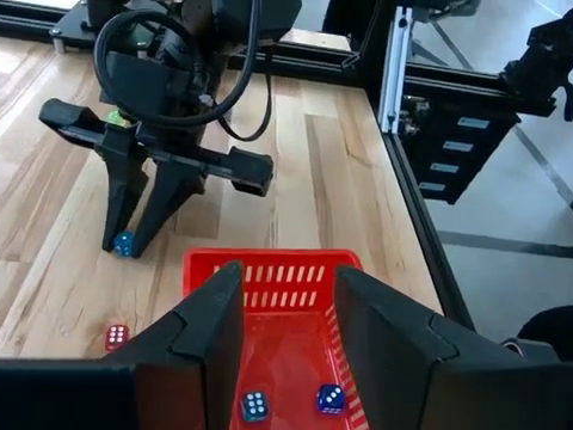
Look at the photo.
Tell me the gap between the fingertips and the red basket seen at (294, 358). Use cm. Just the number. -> 16.9
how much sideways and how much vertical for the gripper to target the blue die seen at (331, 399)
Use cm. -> right 3.7, down 12.7
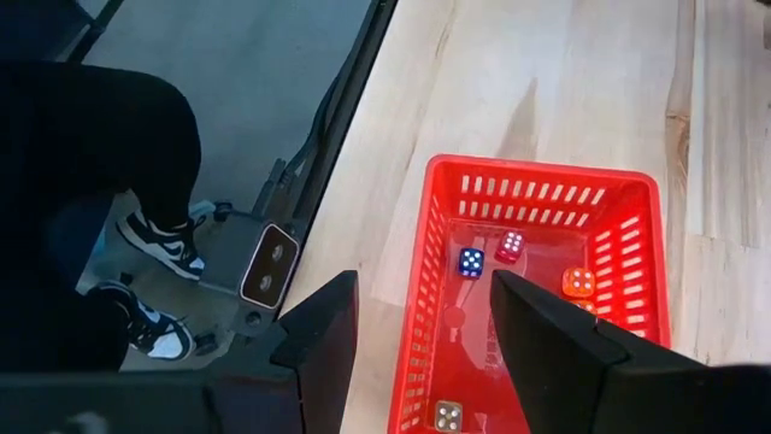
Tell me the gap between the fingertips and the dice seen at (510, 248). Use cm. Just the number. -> 13.3
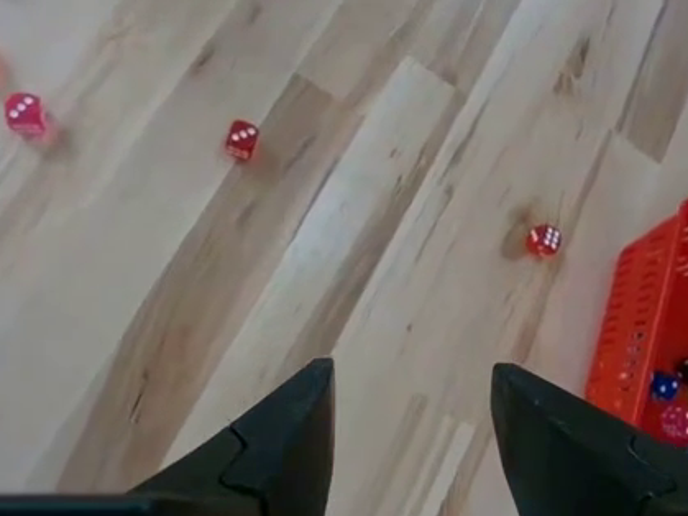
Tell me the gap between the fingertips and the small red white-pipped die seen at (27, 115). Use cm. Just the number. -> 22.3
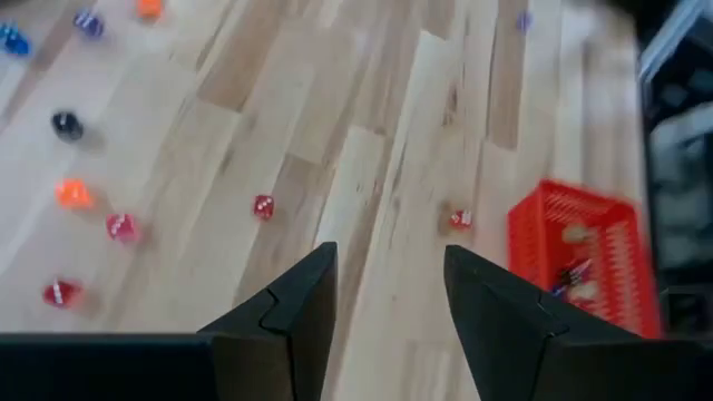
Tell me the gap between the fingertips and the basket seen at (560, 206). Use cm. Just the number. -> 28.8
